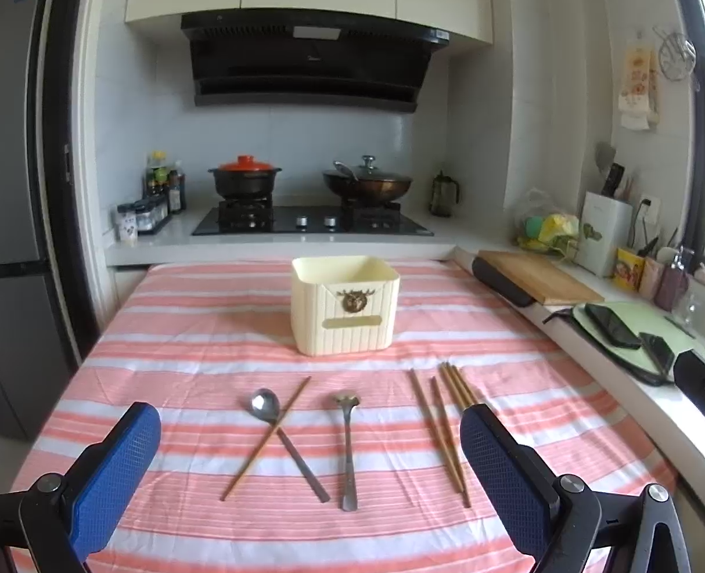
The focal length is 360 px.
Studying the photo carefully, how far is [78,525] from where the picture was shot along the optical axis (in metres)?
0.048

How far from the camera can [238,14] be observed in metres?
0.840

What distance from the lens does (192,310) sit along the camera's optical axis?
66.0cm

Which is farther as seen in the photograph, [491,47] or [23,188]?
[491,47]

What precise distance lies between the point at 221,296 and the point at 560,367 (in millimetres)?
698

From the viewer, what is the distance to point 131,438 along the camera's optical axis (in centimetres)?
8.2

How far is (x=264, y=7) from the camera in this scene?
0.842 metres

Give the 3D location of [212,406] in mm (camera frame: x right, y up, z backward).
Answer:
(-182, -159, -429)

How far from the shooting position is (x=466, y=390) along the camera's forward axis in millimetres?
508

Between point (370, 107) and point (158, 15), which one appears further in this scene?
point (370, 107)

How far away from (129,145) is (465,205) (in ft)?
4.232

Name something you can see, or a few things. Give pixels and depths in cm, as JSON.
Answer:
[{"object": "striped cloth", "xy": [207, 559], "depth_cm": 23.1}]

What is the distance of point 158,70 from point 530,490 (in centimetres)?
164.2

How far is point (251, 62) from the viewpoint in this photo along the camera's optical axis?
1.083m

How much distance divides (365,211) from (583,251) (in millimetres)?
763

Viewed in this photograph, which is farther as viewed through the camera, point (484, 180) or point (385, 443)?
point (484, 180)

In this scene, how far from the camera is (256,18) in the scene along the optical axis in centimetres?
86.3

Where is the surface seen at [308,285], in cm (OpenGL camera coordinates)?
(-6.5, 0.2, -52.0)
